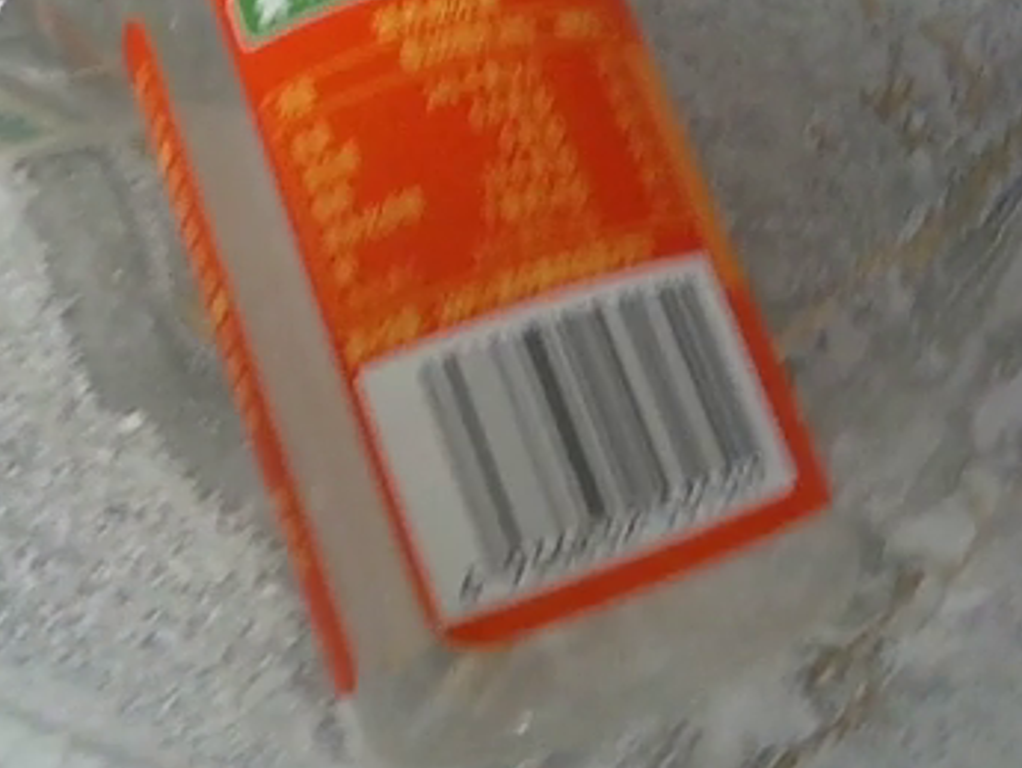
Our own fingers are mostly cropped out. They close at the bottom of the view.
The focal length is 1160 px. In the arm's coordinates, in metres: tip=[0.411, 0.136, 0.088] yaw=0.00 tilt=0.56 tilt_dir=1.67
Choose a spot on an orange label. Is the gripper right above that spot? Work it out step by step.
Orange label: at (576, 413)
Where the gripper would land: (524, 703)
Error right in the image ≈ 0.006 m
Error up in the image ≈ 0.026 m
Image right, in the arm's axes = (cos(yaw), sin(yaw)) = (cos(0.00), sin(0.00)) = (1.000, 0.000)
Image up, in the arm's axes = (-sin(yaw), cos(yaw)) = (0.000, 1.000)
Move = error right * image right + error up * image up = 0.006 * (1.000, 0.000) + 0.026 * (0.000, 1.000) = (0.006, 0.026) m
Target = tip + move = (0.411, 0.136) + (0.006, 0.026) = (0.417, 0.162) m
Length of the move = sqrt(0.006^2 + 0.026^2) = 0.027 m
Lined up (within 0.02 m)? 0.027 >= 0.02, so no
